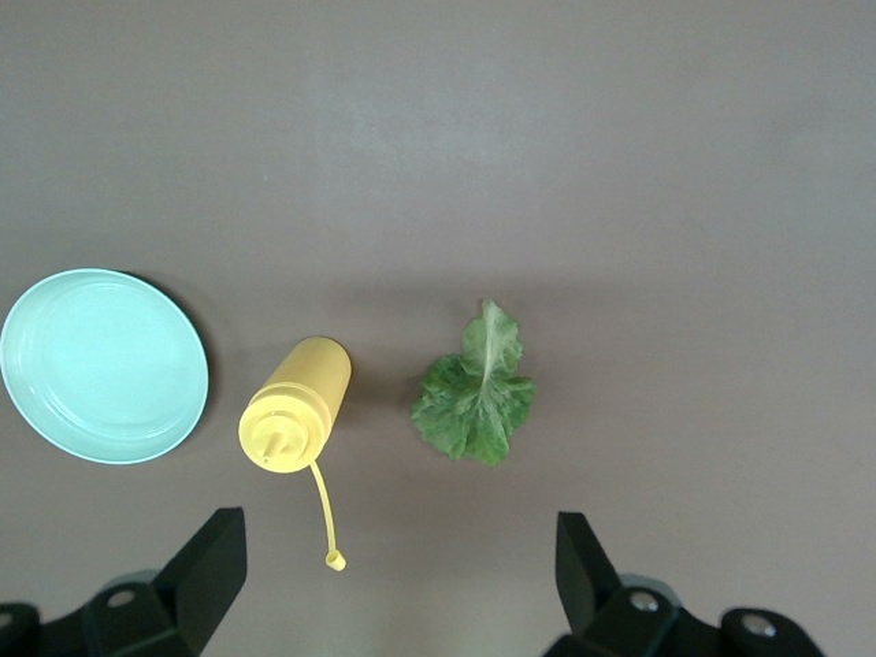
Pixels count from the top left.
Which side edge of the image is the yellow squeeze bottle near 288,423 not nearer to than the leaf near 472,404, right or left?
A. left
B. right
B. right
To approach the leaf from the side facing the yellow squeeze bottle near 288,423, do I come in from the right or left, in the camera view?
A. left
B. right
A. left
